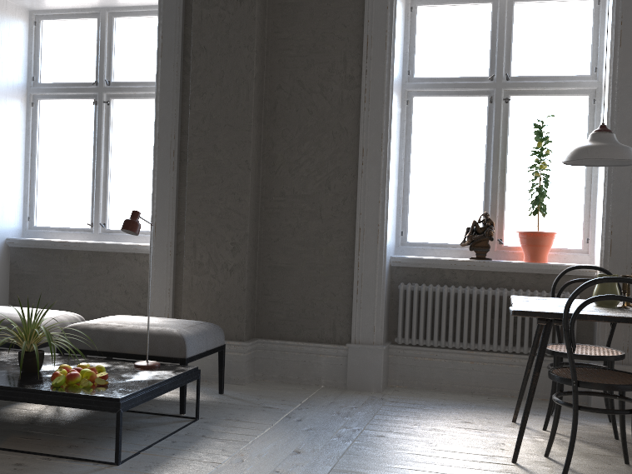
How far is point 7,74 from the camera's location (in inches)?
230

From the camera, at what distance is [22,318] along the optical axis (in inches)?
149

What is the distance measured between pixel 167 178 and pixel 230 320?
44.9 inches

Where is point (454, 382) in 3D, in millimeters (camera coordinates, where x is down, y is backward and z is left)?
(993, -5007, -942)

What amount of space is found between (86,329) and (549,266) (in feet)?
9.63

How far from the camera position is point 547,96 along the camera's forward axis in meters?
5.05

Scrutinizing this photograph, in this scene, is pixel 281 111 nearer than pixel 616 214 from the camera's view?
No

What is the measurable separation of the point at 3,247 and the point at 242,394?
2.50 meters

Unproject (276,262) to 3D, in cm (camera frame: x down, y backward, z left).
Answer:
(18, -513, 28)

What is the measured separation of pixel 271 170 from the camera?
5.14m

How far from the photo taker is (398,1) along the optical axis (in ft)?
16.3

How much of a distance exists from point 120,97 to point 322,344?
2592mm

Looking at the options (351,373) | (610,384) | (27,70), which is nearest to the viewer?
(610,384)

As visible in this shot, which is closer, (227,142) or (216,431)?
(216,431)

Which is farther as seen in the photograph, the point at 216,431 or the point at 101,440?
the point at 216,431

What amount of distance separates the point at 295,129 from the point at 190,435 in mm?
2273

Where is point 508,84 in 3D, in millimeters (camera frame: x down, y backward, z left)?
(-1050, -5085, -1325)

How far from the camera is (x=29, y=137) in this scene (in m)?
6.08

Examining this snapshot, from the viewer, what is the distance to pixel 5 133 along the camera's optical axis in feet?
19.1

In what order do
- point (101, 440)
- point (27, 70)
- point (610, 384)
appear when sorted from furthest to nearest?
point (27, 70) > point (101, 440) > point (610, 384)

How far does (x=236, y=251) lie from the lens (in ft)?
16.4

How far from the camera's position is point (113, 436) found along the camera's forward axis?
3.66 metres

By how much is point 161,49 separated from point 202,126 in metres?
0.73
